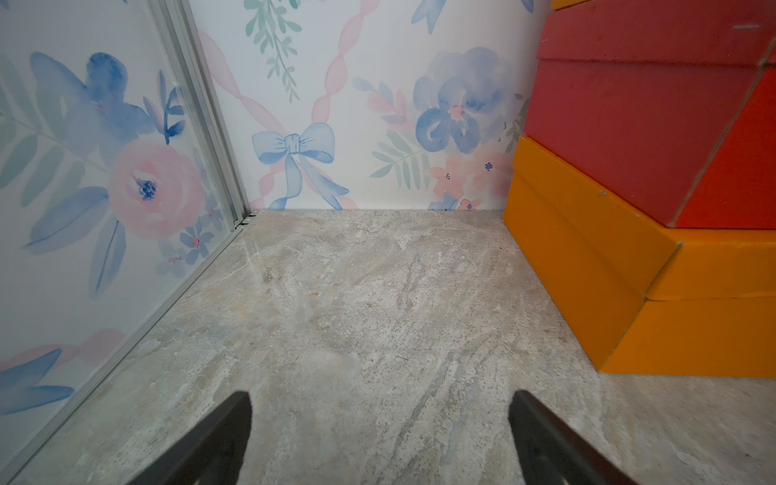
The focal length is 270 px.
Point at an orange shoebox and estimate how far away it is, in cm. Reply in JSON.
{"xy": [664, 297], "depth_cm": 17.1}
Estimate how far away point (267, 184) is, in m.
0.491
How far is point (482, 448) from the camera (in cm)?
18.0
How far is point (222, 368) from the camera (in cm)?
23.5
